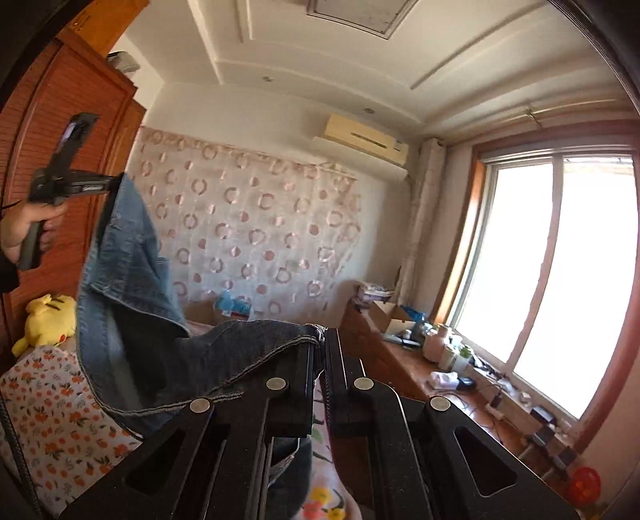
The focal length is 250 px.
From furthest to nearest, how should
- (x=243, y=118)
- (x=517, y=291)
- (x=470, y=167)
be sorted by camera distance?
(x=243, y=118), (x=470, y=167), (x=517, y=291)

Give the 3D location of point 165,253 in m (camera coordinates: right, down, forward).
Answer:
(-1.445, -0.193, 1.989)

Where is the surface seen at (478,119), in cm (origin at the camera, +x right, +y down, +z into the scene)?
(125.9, -122.0, 133.8)

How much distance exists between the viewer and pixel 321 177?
2.166 meters

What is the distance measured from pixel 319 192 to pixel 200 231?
1.156 meters

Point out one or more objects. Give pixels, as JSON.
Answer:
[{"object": "bed", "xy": [52, 399]}, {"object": "jeans", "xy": [132, 304]}, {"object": "wardrobe", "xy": [57, 131]}, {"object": "yellow plush toy", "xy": [47, 319]}]

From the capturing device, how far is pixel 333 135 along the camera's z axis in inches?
76.57

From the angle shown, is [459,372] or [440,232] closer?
[459,372]

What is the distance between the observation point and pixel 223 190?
6.569ft

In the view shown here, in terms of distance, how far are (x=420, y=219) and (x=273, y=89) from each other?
6.150 feet

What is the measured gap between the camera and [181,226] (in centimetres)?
197.8

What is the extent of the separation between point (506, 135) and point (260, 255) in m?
2.329

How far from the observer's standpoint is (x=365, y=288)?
2159 mm

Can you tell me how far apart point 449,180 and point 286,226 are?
1.567 metres

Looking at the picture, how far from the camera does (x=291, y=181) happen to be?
6.944ft

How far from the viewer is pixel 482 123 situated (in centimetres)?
134.1

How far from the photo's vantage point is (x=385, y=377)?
1430 mm
